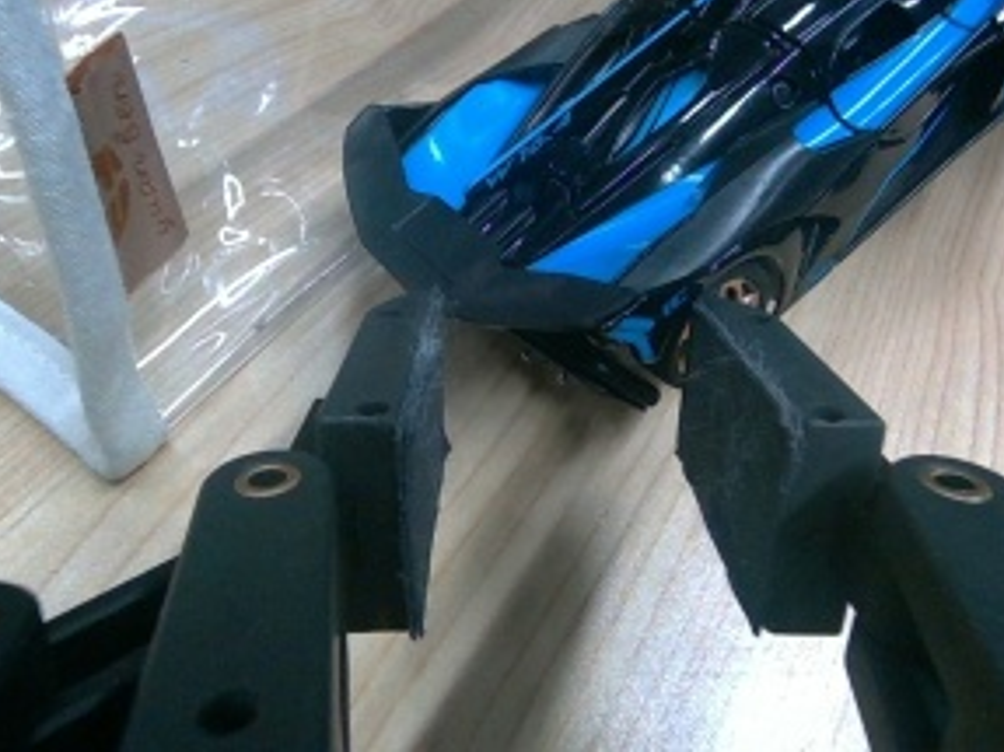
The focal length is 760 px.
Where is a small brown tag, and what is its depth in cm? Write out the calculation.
Position in the image: (138, 201)
Endpoints: (96, 49), (159, 268)
Apparent span = √((159 − 96)² + (268 − 49)²) = 228 px
Physical span ≈ 3.1 cm
Depth = focal length × physical span / apparent span = 760 × 3.1 / 228 = 10.3 cm
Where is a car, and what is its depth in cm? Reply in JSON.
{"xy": [683, 148], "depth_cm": 10.4}
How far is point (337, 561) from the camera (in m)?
0.06
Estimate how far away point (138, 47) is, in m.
0.18
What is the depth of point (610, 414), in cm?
13.5
